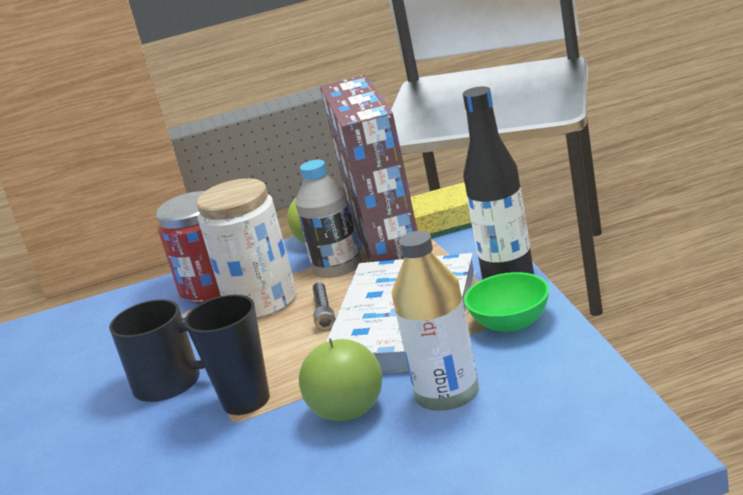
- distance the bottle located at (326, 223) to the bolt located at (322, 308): 0.13 m.
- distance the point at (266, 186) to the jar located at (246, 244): 2.01 m.
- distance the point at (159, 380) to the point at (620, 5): 3.67 m.
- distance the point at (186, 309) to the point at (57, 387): 0.19 m.
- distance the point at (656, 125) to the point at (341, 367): 2.44 m.
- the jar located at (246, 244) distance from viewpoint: 1.26 m.
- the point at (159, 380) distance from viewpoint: 1.18 m.
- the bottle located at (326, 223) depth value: 1.33 m.
